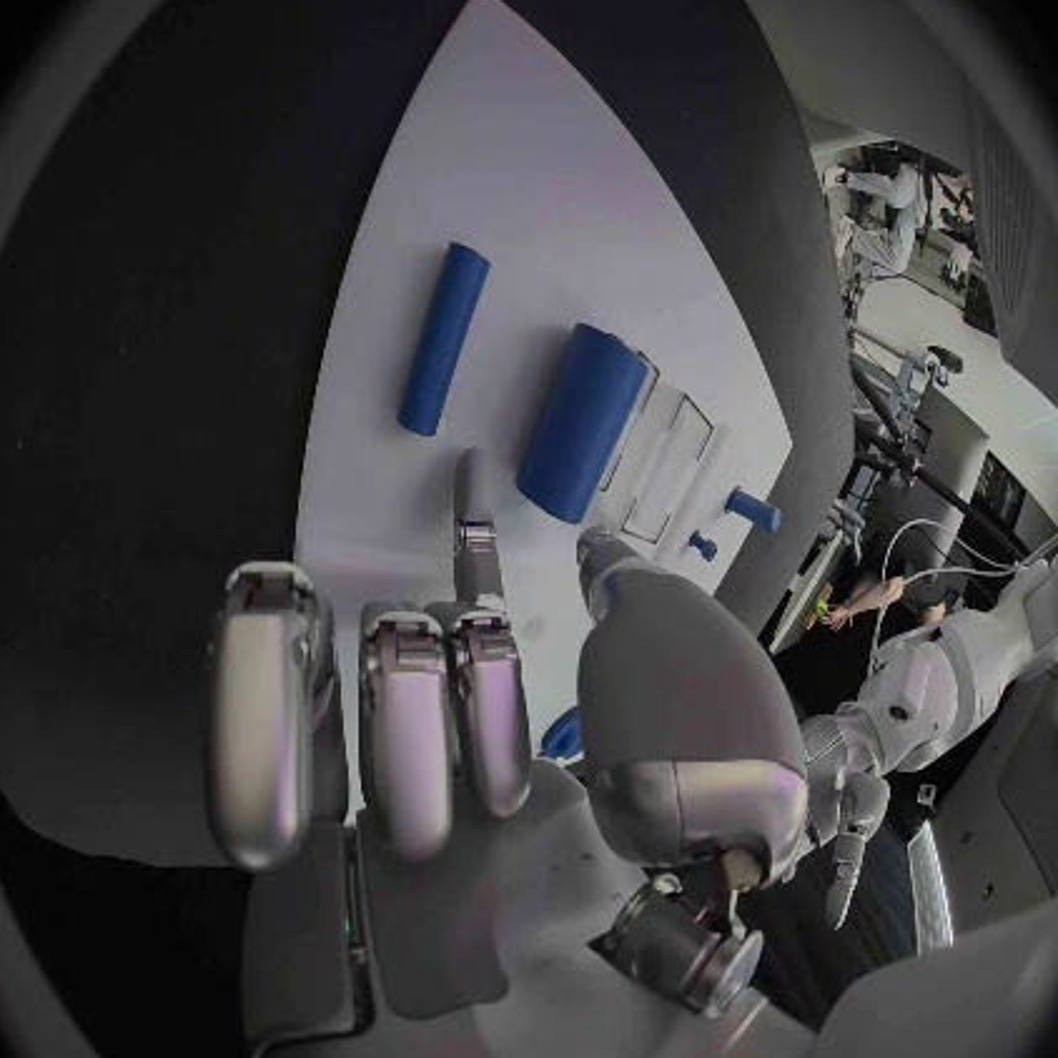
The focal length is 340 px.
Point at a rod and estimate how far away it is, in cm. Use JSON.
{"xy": [442, 337], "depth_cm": 9.2}
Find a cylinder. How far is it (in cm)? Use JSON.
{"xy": [582, 419], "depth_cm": 11.9}
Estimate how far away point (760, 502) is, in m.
0.216
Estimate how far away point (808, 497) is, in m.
0.417
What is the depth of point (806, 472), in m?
0.362
